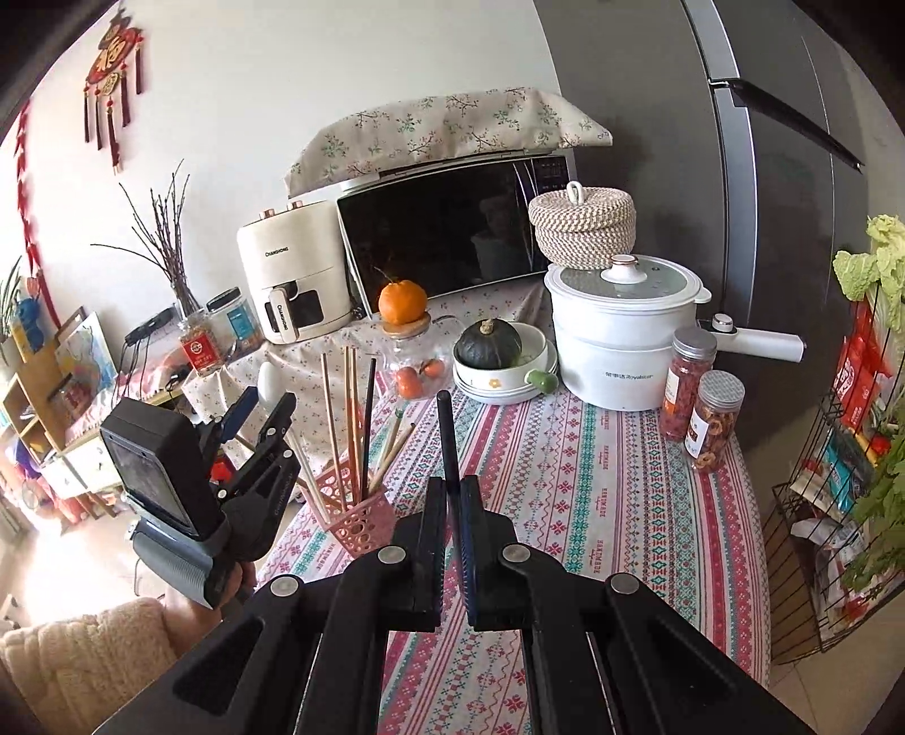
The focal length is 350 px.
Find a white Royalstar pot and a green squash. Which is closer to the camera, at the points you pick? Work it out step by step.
White Royalstar pot: at (617, 317), depth: about 37.2 cm
Green squash: at (491, 343), depth: about 51.0 cm
Comparison: 37.2 < 51.0
Closer: white Royalstar pot
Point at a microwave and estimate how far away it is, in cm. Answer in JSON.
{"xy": [447, 225], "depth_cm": 58.8}
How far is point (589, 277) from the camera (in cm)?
44.8
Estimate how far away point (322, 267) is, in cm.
65.0
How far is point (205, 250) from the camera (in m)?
0.74
